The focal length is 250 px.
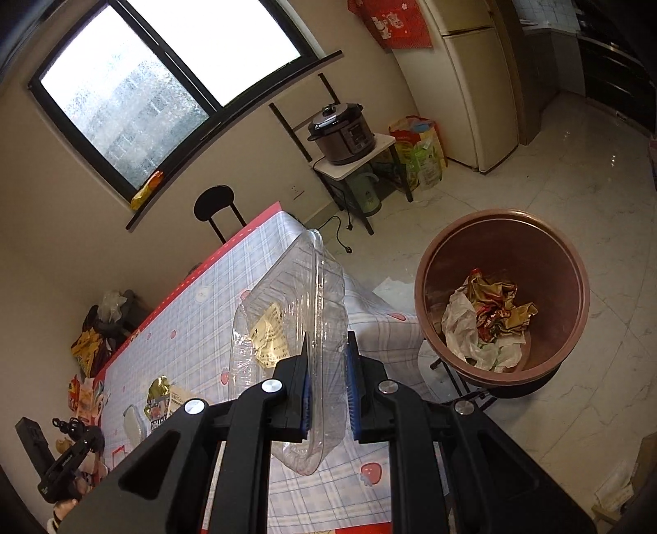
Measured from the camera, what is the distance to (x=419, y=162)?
1.284 metres

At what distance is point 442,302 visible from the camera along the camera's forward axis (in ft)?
1.246

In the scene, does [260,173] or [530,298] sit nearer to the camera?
[530,298]

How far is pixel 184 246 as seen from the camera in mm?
1356

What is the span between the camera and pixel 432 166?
51.55 inches

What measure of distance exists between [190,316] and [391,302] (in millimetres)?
869

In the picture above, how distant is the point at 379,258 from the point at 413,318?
3.368ft

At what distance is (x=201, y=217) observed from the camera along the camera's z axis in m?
1.070

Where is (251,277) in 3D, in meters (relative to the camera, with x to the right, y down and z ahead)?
(-0.152, 0.008, 0.492)

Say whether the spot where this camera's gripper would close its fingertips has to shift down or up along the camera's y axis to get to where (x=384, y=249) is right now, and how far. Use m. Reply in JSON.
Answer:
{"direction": "up", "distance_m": 0.162}

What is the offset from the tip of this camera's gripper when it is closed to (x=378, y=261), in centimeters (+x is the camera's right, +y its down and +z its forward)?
(27.1, -9.6, 118.1)

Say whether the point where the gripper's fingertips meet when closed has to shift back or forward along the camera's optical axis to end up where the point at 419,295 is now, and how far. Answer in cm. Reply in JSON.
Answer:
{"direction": "forward", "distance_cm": 19.2}

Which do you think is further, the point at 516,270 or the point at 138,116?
the point at 138,116

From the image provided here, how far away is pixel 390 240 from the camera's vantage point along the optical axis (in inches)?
53.02

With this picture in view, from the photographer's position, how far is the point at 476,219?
1.123 feet

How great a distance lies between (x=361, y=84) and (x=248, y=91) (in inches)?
26.67

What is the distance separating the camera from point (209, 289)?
1.833 feet

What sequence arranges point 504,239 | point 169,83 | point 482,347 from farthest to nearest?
point 169,83 > point 482,347 > point 504,239

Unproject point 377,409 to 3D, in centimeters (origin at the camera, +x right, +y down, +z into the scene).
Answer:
(1.6, 4.3, 7.0)

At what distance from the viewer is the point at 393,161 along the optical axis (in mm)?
1311

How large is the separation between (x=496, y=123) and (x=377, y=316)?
149.3 centimetres

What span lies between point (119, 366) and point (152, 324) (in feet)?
0.981

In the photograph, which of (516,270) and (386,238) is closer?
(516,270)

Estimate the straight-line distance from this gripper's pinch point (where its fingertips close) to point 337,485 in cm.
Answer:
20.6

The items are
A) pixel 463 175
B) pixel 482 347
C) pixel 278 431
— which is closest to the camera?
pixel 278 431

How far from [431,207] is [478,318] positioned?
108.8 centimetres

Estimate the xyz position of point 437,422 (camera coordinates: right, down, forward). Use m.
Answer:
(0.034, 0.046, 0.062)
